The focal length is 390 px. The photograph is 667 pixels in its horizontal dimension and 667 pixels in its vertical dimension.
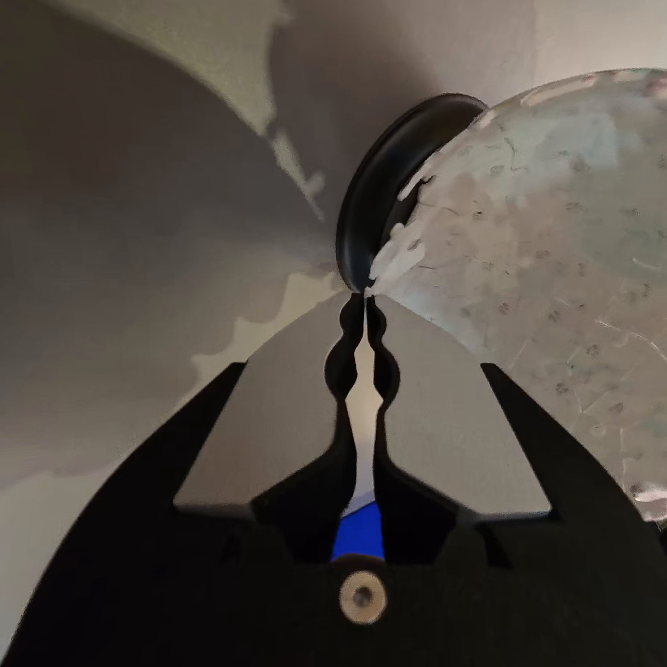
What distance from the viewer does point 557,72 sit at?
15.4 centimetres

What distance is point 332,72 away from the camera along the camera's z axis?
4.29 inches

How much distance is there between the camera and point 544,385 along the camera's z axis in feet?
0.313

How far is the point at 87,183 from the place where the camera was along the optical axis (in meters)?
0.097

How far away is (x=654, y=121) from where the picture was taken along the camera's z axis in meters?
0.072

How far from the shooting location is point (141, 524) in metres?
0.064

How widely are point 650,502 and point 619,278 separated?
0.162 feet

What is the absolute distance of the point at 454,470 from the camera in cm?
6.8

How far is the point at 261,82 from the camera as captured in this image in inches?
4.00

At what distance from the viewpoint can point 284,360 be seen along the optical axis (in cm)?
9.6

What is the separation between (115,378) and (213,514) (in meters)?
0.088

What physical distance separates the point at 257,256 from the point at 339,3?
0.073 m

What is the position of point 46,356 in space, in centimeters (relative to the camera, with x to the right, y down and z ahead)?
(-8.0, 0.6, 11.8)

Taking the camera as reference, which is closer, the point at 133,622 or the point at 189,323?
the point at 133,622

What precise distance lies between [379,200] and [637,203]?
80 mm

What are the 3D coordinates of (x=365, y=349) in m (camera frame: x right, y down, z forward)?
(0.018, 0.008, 0.204)

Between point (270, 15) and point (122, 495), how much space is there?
0.108 meters

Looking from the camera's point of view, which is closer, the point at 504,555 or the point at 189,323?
the point at 504,555

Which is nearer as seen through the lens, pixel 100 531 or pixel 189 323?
pixel 100 531

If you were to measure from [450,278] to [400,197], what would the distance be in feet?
0.115

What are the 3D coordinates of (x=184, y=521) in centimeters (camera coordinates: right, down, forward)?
(-2.3, 3.0, 6.4)
